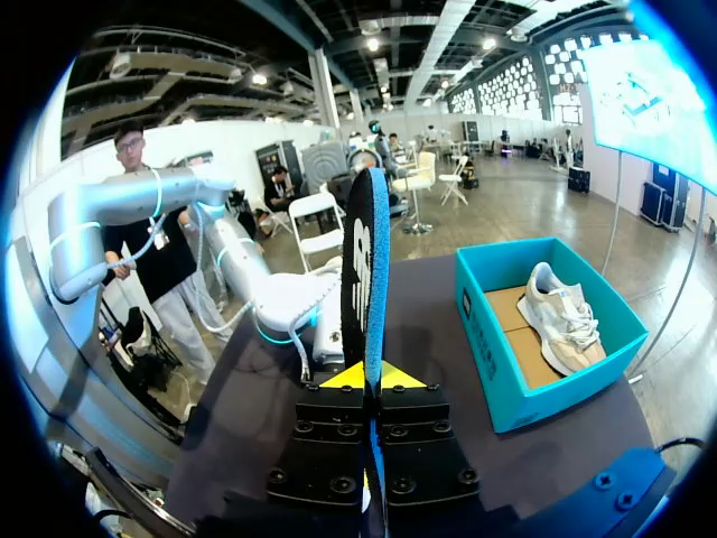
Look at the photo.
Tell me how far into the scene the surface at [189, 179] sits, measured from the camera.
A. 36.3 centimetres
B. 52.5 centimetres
A

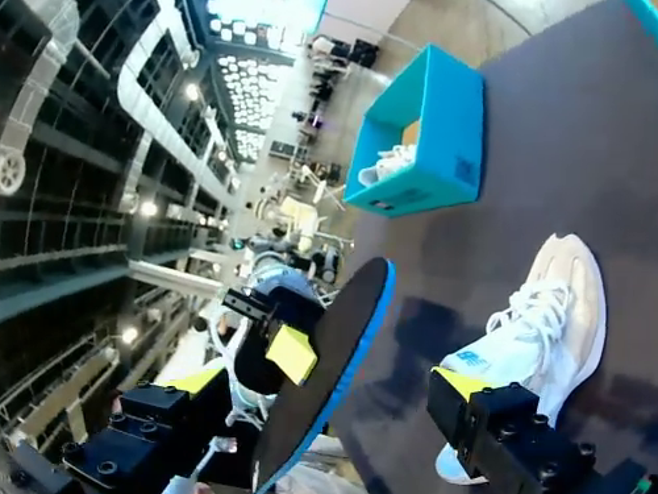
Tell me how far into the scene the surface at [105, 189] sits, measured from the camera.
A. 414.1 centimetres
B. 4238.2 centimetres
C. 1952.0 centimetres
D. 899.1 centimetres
A

